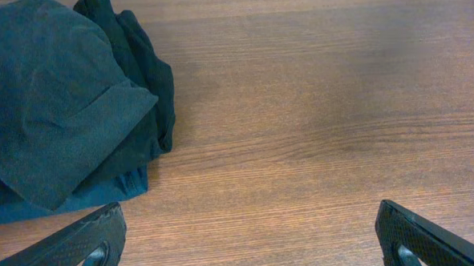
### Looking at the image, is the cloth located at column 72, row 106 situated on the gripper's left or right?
Left.

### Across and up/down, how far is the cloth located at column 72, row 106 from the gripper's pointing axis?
178 millimetres to the left; 25 millimetres down.

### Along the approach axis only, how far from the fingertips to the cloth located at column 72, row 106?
Around 165 millimetres.

